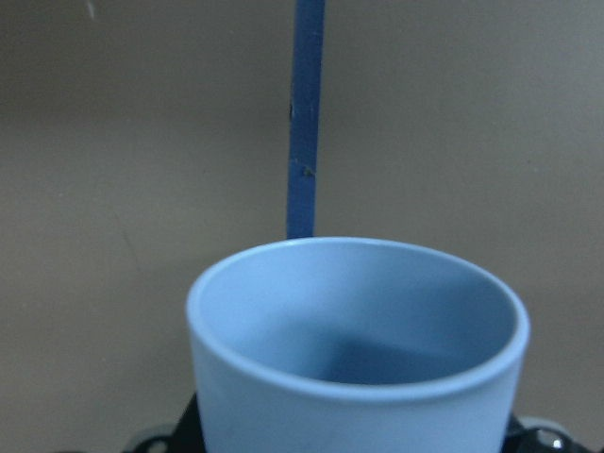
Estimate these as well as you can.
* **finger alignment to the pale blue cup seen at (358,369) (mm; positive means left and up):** -8, 5
